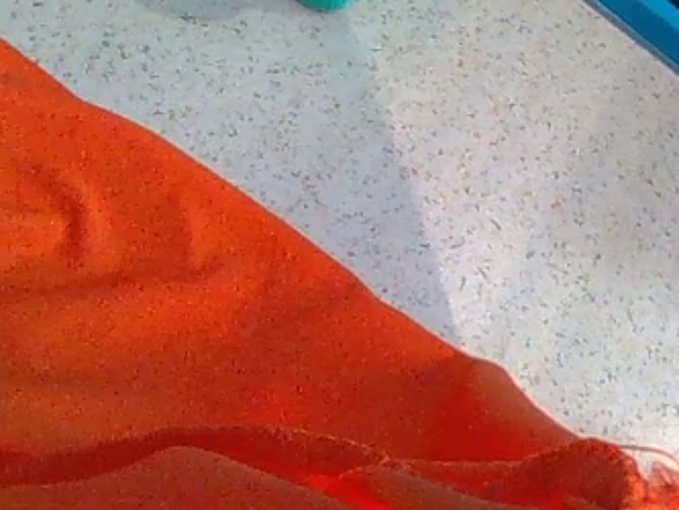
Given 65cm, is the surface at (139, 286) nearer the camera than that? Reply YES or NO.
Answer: YES.
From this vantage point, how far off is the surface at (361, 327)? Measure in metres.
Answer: Roughly 0.36m.
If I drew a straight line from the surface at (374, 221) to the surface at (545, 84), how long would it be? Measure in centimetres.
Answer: Roughly 16cm.
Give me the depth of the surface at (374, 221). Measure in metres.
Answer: Roughly 0.41m.
